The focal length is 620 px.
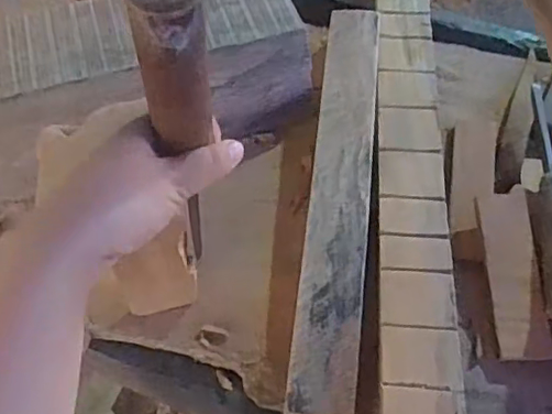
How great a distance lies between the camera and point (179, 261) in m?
0.46

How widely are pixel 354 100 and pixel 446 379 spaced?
0.883 ft

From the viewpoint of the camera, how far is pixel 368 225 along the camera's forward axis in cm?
51.8

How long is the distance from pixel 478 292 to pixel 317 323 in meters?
0.14

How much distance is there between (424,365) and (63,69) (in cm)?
38.4

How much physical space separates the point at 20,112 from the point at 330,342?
32.1 cm

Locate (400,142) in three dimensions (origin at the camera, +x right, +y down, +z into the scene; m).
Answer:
(0.114, -0.059, 0.568)

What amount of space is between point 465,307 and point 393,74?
0.24m

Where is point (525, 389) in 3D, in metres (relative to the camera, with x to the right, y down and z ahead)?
(0.191, 0.140, 0.476)

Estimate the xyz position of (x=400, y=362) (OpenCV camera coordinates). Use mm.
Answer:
(90, 112, 449)

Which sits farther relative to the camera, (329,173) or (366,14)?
(366,14)

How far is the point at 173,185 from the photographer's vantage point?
32.5cm

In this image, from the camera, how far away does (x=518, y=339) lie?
485mm

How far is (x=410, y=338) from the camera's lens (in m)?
0.46

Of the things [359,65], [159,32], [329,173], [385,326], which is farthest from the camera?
[359,65]

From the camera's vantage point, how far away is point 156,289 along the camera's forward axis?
480 mm

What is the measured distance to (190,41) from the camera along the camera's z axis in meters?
0.27

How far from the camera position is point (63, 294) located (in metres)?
0.29

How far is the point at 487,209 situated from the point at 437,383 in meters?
0.17

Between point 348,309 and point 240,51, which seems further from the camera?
point 240,51

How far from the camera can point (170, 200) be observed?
326 millimetres

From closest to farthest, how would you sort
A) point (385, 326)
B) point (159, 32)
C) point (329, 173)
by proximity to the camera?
point (159, 32) → point (385, 326) → point (329, 173)

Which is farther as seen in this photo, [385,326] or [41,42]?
[41,42]
